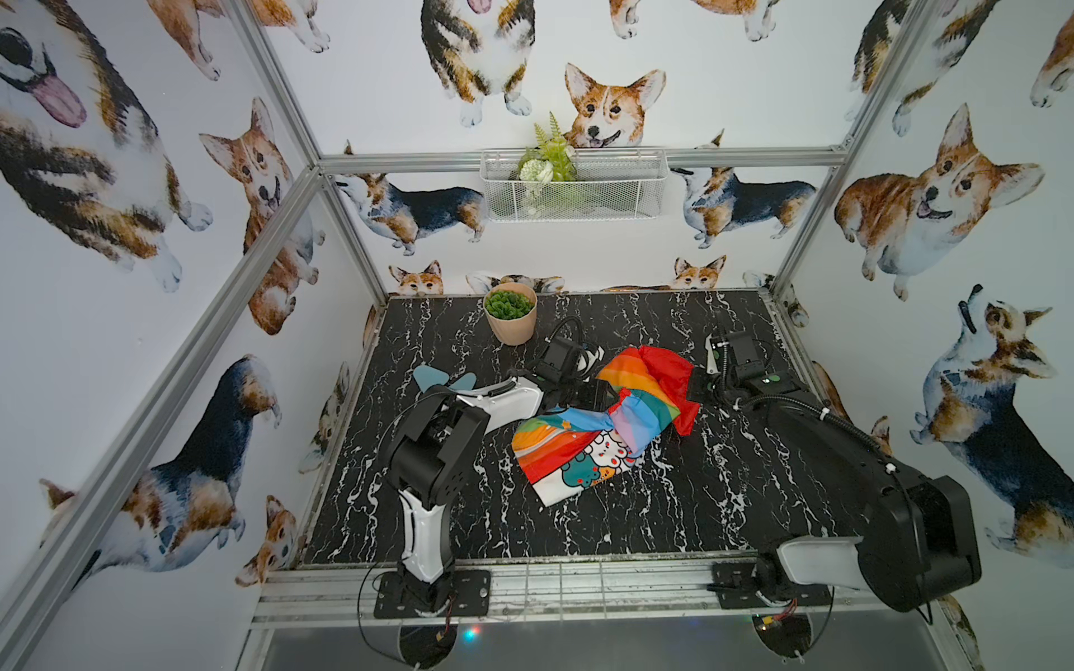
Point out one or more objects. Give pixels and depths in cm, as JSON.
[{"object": "green succulent plant", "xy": [503, 305], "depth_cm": 104.0}]
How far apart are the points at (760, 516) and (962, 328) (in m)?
0.490
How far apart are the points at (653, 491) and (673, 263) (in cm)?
64.8
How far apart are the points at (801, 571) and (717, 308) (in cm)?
72.9
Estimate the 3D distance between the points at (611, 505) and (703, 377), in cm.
32.5
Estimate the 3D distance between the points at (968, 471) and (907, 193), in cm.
52.2
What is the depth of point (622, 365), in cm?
99.8
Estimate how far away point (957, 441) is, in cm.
72.1
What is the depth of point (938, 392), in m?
0.760
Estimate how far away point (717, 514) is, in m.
0.845
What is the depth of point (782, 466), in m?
0.905
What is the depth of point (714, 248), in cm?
117.6
